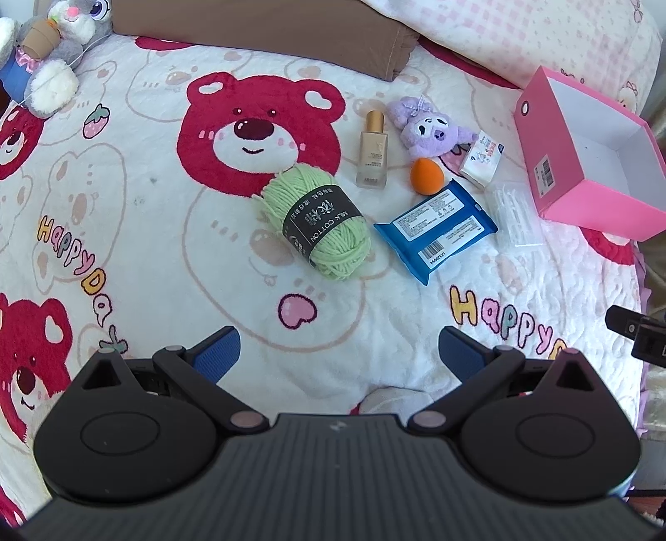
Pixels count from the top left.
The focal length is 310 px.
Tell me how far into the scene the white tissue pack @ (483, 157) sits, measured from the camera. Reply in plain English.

As far as I can tell, the white tissue pack @ (483, 157) is 36.5cm from the camera.

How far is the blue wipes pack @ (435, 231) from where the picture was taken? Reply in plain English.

From the lens, the blue wipes pack @ (435, 231) is about 32.9cm away.

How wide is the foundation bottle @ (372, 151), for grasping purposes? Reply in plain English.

The true width of the foundation bottle @ (372, 151) is 3.2cm.

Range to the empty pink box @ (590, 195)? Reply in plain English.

The depth at the empty pink box @ (590, 195) is 27.9cm.

